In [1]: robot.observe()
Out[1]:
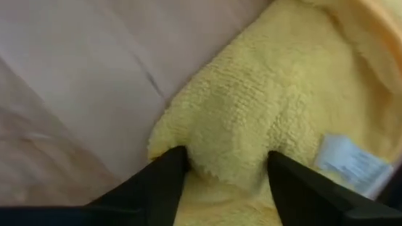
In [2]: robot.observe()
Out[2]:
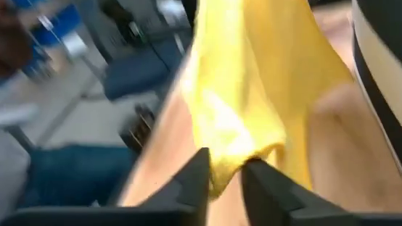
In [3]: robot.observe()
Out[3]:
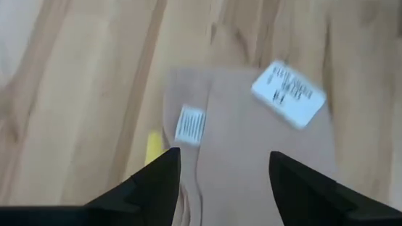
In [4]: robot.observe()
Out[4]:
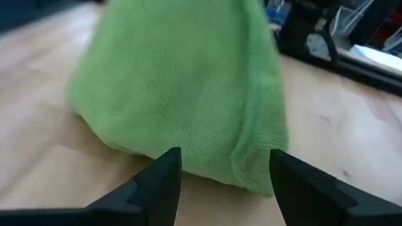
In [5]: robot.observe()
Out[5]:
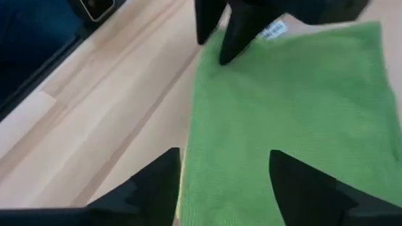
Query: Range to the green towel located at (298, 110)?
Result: approximately 222 mm
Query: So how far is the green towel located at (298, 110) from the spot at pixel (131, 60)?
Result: approximately 194 mm
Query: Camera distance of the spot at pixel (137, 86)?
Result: approximately 262 mm
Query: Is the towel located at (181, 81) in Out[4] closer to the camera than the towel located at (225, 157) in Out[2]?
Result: no
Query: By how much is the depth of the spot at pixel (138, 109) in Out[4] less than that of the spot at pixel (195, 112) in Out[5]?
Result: 78 mm
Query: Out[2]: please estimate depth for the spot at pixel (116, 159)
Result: approximately 822 mm
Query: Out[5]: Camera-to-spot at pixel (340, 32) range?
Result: approximately 259 mm
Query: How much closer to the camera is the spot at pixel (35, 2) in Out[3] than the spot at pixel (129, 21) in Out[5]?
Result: 106 mm
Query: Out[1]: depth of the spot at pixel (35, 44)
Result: approximately 88 mm
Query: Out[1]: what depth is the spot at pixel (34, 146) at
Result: approximately 89 mm
